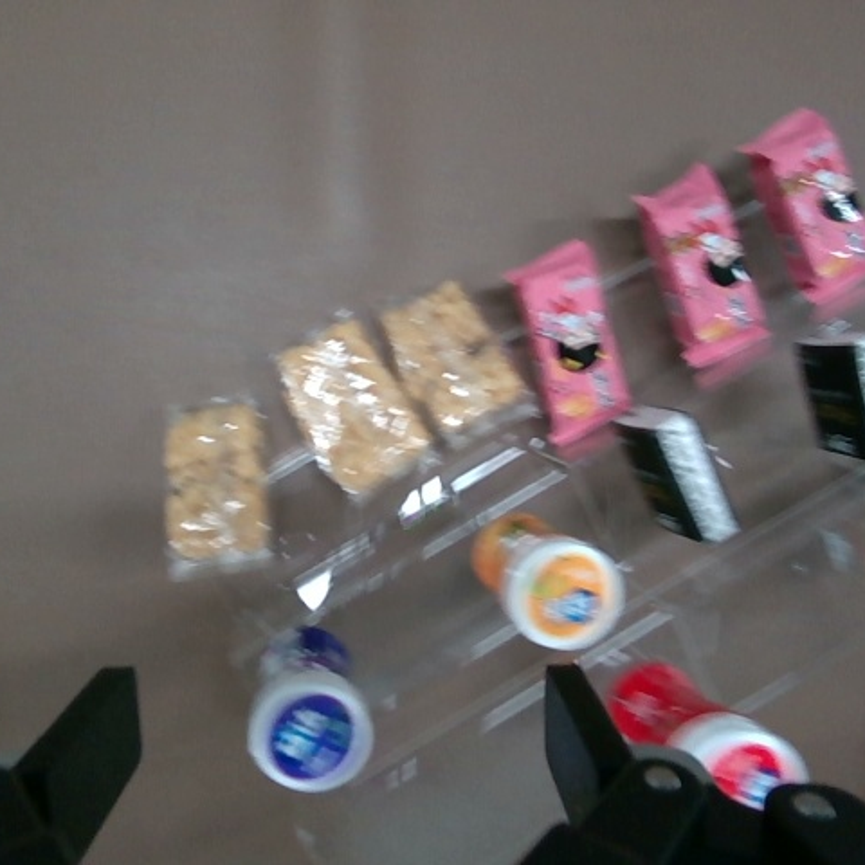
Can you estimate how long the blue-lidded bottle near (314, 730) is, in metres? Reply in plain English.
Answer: In the real world, the longest dimension of the blue-lidded bottle near (314, 730) is about 0.090 m.
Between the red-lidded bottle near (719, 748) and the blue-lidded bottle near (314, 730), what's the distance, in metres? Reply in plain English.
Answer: Taking depth into account, the red-lidded bottle near (719, 748) and the blue-lidded bottle near (314, 730) are 0.182 m apart.
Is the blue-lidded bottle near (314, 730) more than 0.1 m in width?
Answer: no
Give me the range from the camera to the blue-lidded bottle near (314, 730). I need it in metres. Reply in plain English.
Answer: The blue-lidded bottle near (314, 730) sits 0.333 m from the camera.
